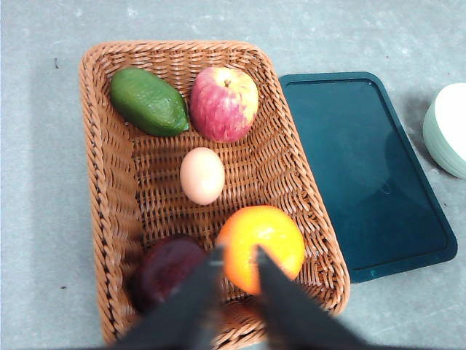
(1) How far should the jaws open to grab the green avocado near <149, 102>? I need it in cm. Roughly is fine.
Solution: I'd put it at 5 centimeters.
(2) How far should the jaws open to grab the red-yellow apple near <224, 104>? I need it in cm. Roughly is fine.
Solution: I'd put it at 7 centimeters.
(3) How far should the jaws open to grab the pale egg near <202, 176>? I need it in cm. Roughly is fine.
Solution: I'd put it at 4 centimeters.
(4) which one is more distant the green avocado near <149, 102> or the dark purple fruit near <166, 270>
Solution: The more distant is the green avocado.
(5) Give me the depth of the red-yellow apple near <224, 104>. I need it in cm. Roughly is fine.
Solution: Depth: 31 centimeters.
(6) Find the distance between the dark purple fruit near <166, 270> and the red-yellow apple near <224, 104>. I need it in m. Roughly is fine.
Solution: I get 0.16 meters.
